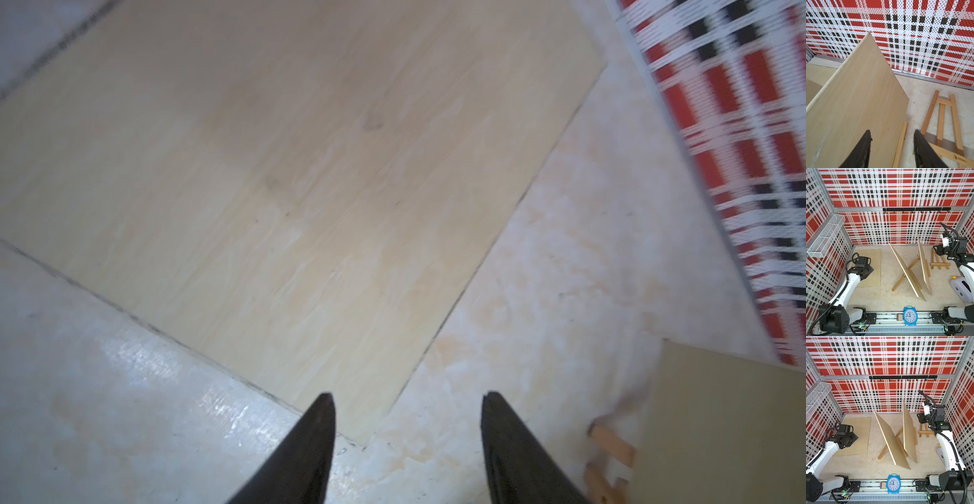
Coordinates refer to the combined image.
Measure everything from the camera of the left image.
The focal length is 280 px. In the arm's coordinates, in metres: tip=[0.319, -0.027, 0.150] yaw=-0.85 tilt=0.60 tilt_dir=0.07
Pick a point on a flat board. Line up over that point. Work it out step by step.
Flat board: at (306, 174)
Going straight down, the gripper lands at: (339, 317)
Offset right in the picture ≈ -0.024 m
Offset up in the picture ≈ 0.104 m
Picture right, in the arm's axes = (cos(yaw), sin(yaw)) = (cos(-0.85), sin(-0.85)) = (0.660, -0.751)
Picture up, in the arm's axes = (-sin(yaw), cos(yaw)) = (0.751, 0.660)
Move = offset right × picture right + offset up × picture up = -0.024 × (0.660, -0.751) + 0.104 × (0.751, 0.660) = (0.062, 0.087) m
Target = tip + move = (0.319, -0.027) + (0.062, 0.087) = (0.381, 0.060) m
Length of the move = √(0.062² + 0.087²) = 0.107 m
Lined up to begin with (within 0.02 m)? 0.107 ≥ 0.02, so no
